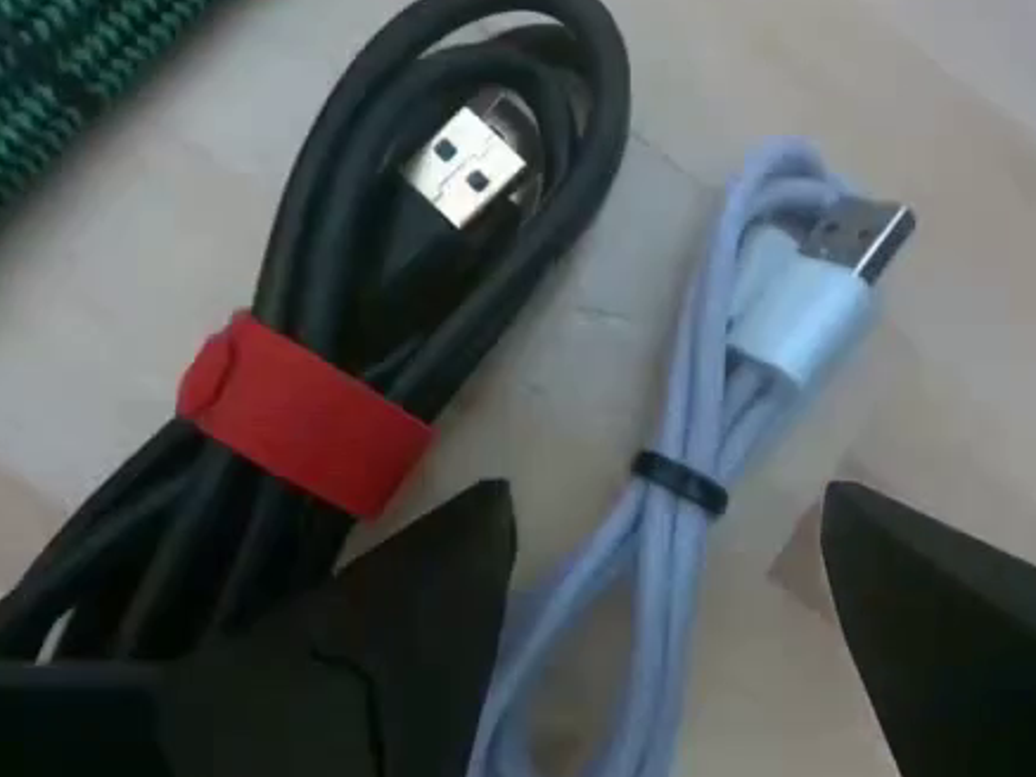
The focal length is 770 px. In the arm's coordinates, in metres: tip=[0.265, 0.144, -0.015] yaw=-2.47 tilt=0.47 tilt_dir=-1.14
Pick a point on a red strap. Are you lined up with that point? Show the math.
Red strap: at (309, 408)
Spot straight below the gripper: (670, 508)
Gap right in the picture: about -0.045 m
Gap up in the picture: about 0.013 m
Picture right, in the arm's axes = (cos(yaw), sin(yaw)) = (cos(-2.47), sin(-2.47)) = (-0.783, -0.622)
Picture up, in the arm's axes = (-sin(yaw), cos(yaw)) = (0.622, -0.783)
Move = gap right * picture right + gap up * picture up = -0.045 * (-0.783, -0.622) + 0.013 * (0.622, -0.783) = (0.043, 0.018) m
Target = tip + move = (0.265, 0.144) + (0.043, 0.018) = (0.308, 0.162) m
Distance to move = sqrt(0.043^2 + 0.018^2) = 0.047 m
Lined up (within 0.02 m)? 0.047 >= 0.02, so no
